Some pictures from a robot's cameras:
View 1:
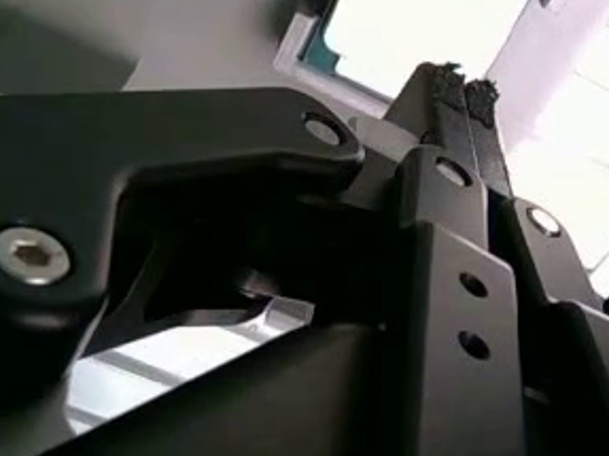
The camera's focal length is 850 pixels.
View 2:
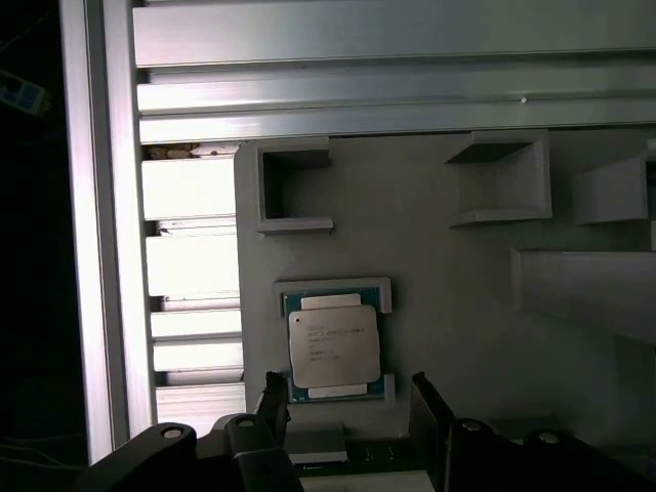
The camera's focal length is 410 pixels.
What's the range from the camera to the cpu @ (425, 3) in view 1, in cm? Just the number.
20.8
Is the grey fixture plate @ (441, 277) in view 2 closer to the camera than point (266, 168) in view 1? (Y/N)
N.
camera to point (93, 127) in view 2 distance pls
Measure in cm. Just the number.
21.0
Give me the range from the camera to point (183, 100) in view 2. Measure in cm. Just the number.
21.1
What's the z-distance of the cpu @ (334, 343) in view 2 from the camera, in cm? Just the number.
19.4
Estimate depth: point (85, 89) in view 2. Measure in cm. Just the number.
20.9
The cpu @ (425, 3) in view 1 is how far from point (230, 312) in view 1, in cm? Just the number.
12.3
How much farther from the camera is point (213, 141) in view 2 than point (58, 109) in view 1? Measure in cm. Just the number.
11.6
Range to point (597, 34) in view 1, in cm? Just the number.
22.3
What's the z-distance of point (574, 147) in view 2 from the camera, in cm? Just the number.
21.1
